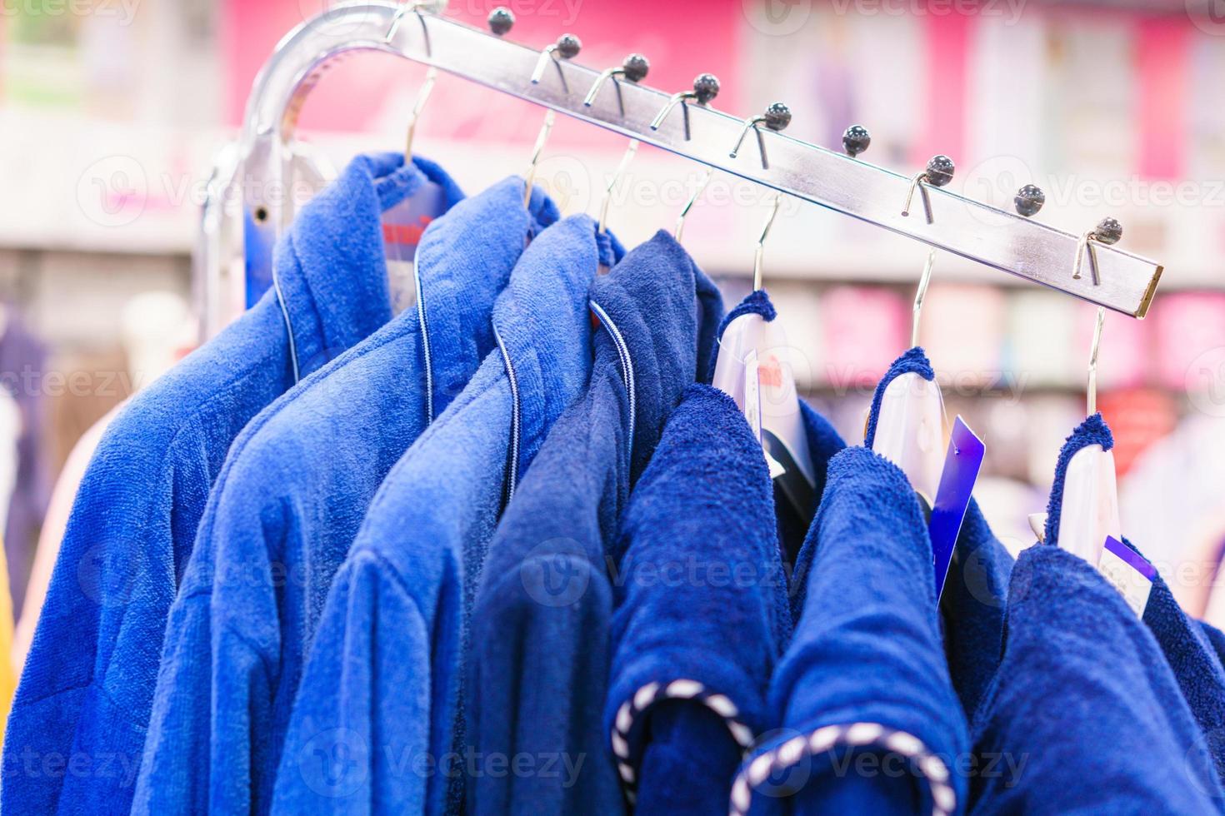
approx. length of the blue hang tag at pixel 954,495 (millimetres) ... 105
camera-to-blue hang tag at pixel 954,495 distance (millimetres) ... 820
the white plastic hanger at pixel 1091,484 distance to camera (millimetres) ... 793
